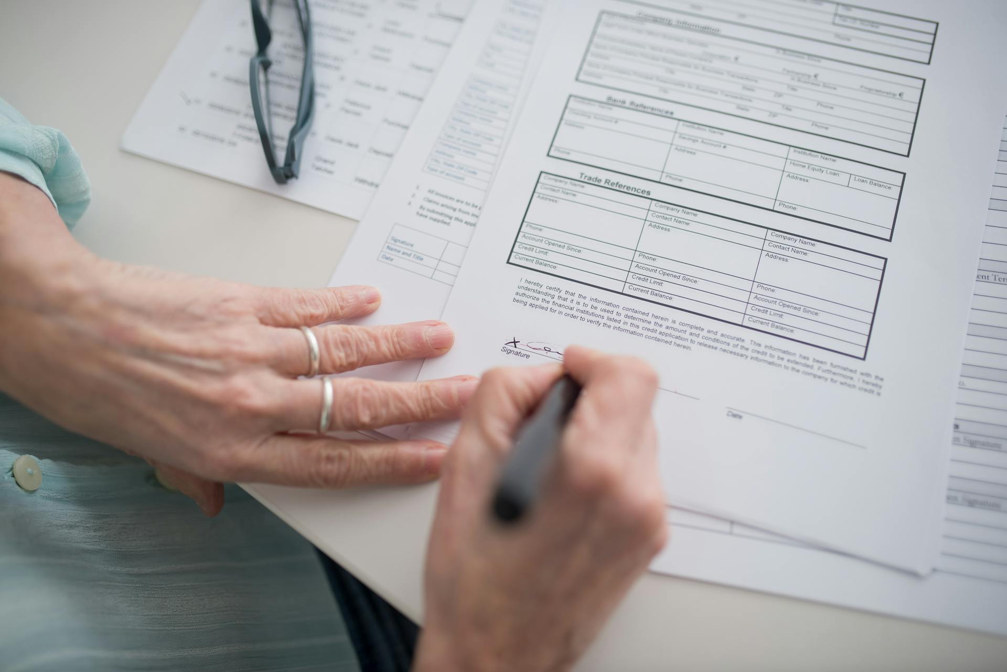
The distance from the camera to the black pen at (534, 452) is 23.6 centimetres.
